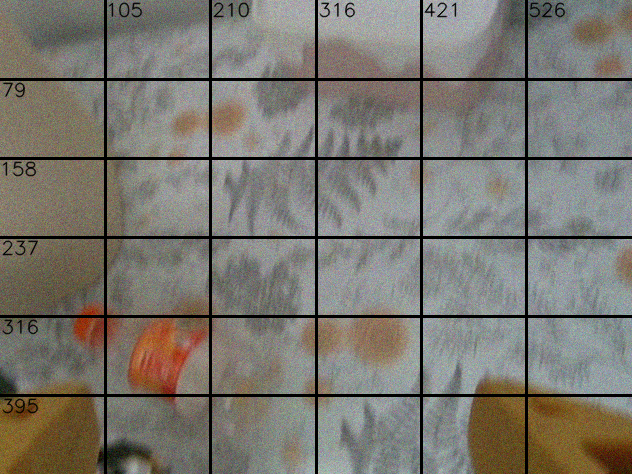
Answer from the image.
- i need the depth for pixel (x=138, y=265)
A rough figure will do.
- It's about 0.48 m away.
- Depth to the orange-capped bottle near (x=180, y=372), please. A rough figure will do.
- That's 0.36 m.
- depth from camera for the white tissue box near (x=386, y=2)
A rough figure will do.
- About 0.41 m from the camera.
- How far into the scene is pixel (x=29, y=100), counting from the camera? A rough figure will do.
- 0.38 m from the camera.
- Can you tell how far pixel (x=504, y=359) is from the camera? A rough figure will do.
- About 0.37 m.
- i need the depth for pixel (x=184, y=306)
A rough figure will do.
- About 0.45 m.
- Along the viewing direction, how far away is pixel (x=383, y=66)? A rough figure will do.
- It's roughly 0.42 m from the lens.
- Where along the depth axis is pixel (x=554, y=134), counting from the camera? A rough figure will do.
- Approximately 0.43 m.
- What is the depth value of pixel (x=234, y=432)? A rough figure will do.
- Its depth is about 0.40 m.
